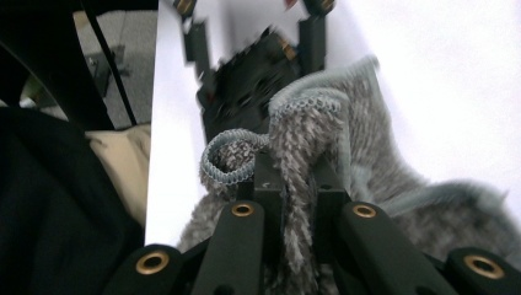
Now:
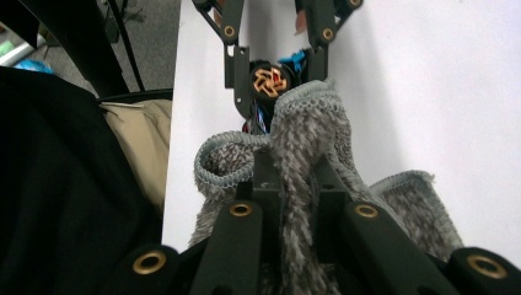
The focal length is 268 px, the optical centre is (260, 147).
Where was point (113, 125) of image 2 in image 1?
[97, 151]
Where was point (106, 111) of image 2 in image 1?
[90, 140]
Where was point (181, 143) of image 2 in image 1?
[161, 141]
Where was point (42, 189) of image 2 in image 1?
[18, 213]
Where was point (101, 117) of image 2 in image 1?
[85, 144]
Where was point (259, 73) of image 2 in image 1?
moved
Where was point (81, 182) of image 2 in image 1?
[62, 204]
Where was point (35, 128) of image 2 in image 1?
[13, 154]
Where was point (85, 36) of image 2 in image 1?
[69, 76]
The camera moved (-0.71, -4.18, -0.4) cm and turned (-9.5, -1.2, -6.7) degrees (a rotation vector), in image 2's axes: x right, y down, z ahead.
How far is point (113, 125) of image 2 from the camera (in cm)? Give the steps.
Match in image 1: (97, 151)
Lens distortion: small
With the camera's turn undone = (97, 151) rotated by (9.5, 1.2, 6.7) degrees = (105, 88)
Parallax in y = 88 - 125 = -37 px
Pixels from centre = 88 - 147 = -59 px
Depth = (focal length * move down - pixels from centre * move ahead) / parallax = (268 * (-4.18) - (-59) * (-0.4)) / (-37) = (-1120.24 - 23.6) / (-37) = -1143.84 / (-37) = 30.9 cm
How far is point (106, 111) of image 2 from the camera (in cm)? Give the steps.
Match in image 1: (90, 140)
Lens distortion: small
With the camera's turn undone = (90, 140) rotated by (9.5, 1.2, 6.7) degrees = (98, 76)
Parallax in y = 76 - 111 = -35 px
Pixels from centre = 76 - 147 = -71 px
Depth = (focal length * move down - pixels from centre * move ahead) / parallax = (268 * (-4.18) - (-71) * (-0.4)) / (-35) = (-1120.24 - 28.4) / (-35) = -1148.64 / (-35) = 32.8 cm
